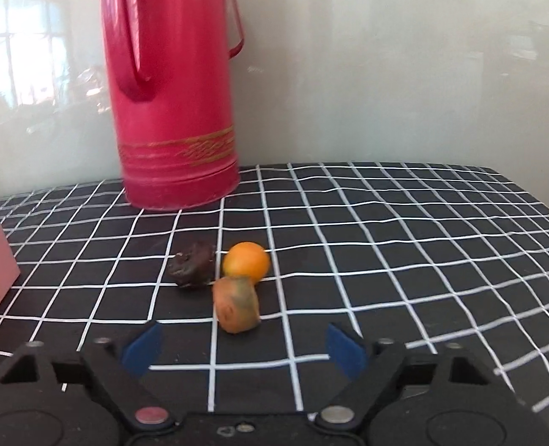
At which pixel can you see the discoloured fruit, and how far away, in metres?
(235, 305), 0.173 metres

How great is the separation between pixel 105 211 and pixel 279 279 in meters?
0.23

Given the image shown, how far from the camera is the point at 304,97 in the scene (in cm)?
42.7

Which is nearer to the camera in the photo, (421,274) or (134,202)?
(421,274)

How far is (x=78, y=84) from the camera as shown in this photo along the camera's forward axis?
36.4 centimetres

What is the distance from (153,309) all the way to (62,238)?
0.17 metres

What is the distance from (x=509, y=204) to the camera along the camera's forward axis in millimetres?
360

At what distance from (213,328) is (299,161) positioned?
0.33 metres

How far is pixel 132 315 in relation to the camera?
19.1cm

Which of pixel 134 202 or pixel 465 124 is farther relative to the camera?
pixel 465 124

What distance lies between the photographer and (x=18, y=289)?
0.670 ft

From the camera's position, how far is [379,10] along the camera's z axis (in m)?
0.37

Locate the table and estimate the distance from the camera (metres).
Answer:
(401, 259), 0.251 metres

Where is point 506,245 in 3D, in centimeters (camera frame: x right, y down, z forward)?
(25.0, 1.7, 27.0)

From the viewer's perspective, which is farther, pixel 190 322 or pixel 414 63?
pixel 414 63

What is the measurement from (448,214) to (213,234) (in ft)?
0.85

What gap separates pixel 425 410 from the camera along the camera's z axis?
0.171ft

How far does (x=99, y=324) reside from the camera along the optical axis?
0.18 m

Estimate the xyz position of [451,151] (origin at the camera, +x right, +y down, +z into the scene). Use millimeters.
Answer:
(316, -132, 489)

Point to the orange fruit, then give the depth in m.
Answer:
[246,261], 0.207 m
